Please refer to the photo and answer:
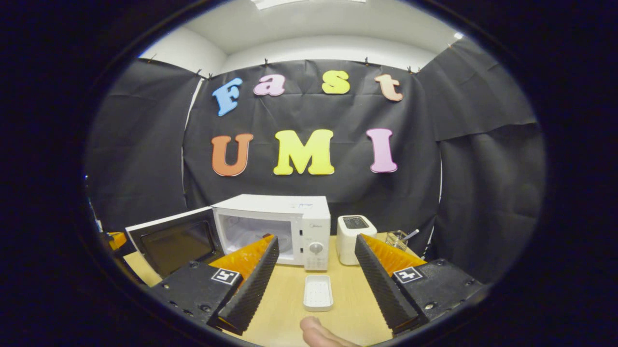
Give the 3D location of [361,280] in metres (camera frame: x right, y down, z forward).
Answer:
(0.169, 0.392, 0.385)

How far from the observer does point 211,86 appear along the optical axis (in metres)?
0.835

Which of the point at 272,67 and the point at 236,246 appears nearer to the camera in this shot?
the point at 236,246

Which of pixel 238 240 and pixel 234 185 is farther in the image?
pixel 234 185

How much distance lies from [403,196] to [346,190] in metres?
0.384

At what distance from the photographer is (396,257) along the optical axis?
3.46 inches

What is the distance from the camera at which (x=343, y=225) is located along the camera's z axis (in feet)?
1.901

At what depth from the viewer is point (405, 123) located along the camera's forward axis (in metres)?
0.837

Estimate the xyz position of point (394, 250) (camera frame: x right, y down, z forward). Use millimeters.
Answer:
(67, 67, 98)

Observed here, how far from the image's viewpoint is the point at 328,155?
0.910 metres

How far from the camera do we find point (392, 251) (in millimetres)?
98

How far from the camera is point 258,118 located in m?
0.910

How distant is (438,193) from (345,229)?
2.635ft

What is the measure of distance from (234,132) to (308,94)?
22.59 inches

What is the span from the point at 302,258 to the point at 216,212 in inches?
14.10

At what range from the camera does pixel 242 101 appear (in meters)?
0.889

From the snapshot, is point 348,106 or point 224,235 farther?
point 348,106
